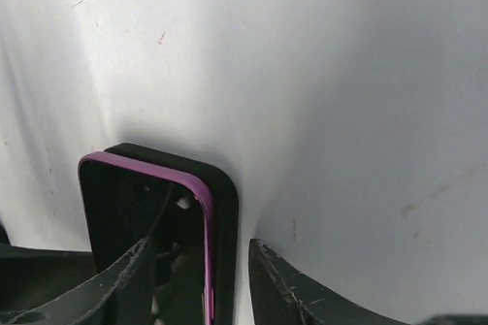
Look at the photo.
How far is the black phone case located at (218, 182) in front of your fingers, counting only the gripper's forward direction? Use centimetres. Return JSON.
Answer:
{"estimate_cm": 1.2}
